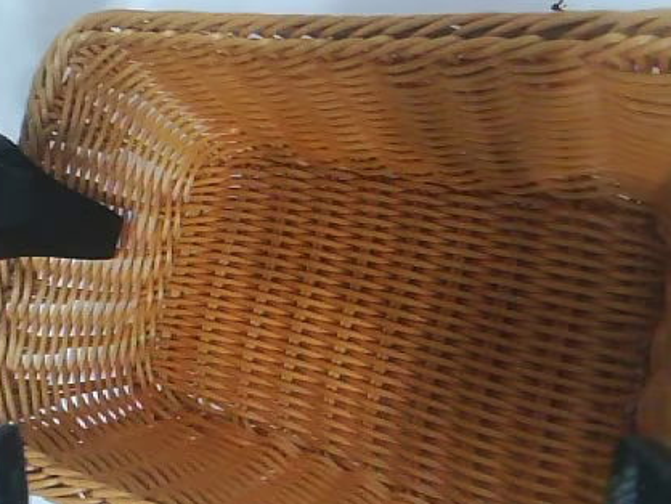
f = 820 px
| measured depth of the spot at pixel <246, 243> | 393 mm |
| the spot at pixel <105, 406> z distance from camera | 368 mm |
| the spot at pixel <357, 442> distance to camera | 346 mm |
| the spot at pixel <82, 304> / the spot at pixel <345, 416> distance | 126 mm |
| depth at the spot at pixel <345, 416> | 351 mm |
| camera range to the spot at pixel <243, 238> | 394 mm |
